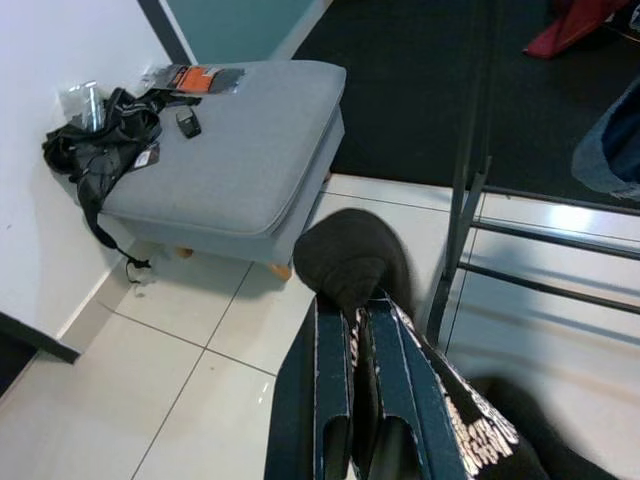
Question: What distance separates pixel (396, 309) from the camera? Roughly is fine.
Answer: about 8 cm

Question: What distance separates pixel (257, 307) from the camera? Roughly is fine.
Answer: about 106 cm

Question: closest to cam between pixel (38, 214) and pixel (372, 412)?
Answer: pixel (372, 412)

